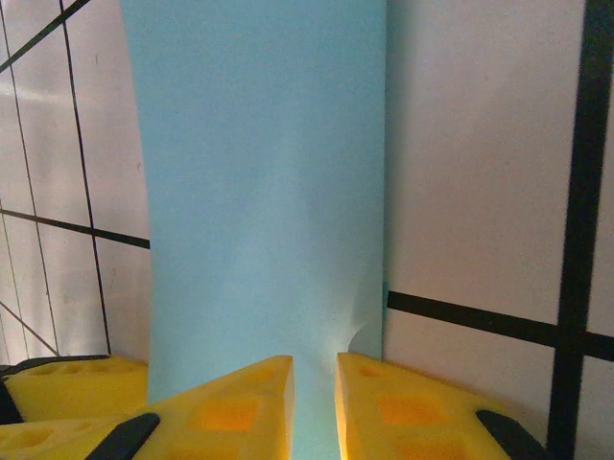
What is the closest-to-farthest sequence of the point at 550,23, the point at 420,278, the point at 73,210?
the point at 550,23 → the point at 420,278 → the point at 73,210

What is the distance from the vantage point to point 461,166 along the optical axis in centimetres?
6.8

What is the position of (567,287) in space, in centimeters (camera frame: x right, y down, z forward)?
(4.2, 0.8, 6.0)

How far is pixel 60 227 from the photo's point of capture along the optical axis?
0.222 m

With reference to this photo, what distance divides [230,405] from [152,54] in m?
0.115

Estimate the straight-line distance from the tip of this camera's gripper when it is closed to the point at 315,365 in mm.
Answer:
6

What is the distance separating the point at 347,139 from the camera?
0.267 ft

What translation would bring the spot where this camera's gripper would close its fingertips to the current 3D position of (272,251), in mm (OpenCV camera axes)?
(-11, -30, 10)

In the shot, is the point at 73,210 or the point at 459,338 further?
the point at 73,210

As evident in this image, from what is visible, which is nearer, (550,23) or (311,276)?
(550,23)

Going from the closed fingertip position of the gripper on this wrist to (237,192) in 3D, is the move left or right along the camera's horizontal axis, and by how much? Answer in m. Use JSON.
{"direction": "left", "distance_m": 0.022}

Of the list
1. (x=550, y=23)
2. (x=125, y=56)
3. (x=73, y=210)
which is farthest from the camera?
(x=73, y=210)

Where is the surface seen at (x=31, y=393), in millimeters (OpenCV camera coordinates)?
(-113, 66, 154)

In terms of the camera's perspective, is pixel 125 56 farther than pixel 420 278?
Yes

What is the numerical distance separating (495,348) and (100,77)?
17.3 centimetres

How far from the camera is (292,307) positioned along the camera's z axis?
101mm

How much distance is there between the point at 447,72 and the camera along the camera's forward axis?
0.067 meters

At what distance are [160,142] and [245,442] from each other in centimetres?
10.7

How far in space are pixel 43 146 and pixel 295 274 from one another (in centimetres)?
20.3

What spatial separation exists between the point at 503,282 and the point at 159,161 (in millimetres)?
116

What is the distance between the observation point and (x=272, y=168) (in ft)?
0.321

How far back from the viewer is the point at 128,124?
147 mm

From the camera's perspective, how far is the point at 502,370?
69 millimetres

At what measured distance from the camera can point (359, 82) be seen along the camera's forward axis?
0.254 feet

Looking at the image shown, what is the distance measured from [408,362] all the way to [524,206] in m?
0.040

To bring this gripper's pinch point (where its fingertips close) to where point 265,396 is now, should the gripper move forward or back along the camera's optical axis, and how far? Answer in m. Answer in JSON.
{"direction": "back", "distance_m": 0.023}

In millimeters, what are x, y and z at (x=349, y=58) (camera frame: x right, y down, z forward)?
(9, -36, 78)
